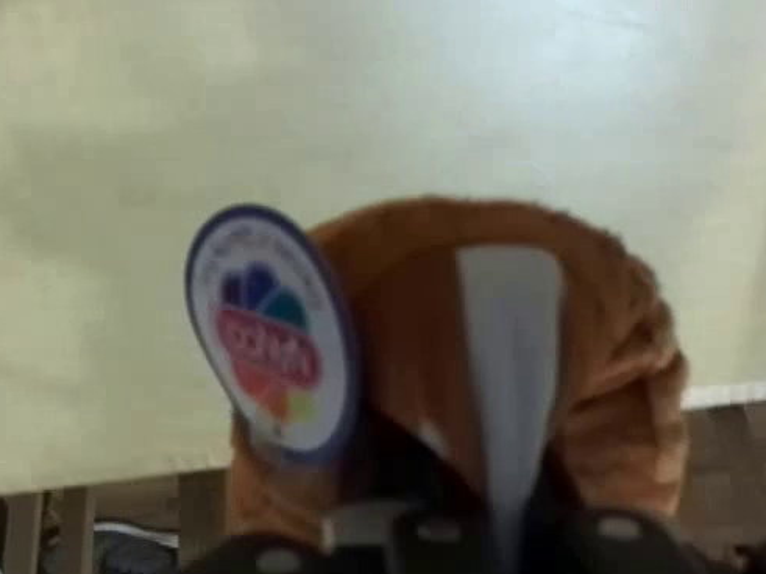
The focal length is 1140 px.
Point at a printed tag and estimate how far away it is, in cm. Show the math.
Location: (265, 308)
Edge pixels: (215, 215), (340, 451)
Size in the image = √((340 - 215)² + (451 - 215)²) = 267 px
Real size ≈ 3.6 cm
Depth = focal length · real size / size in the image = 1140 · 3.6 / 267 = 15.4 cm
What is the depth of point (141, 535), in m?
2.017
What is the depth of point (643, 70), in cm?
43.2
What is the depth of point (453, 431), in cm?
13.9
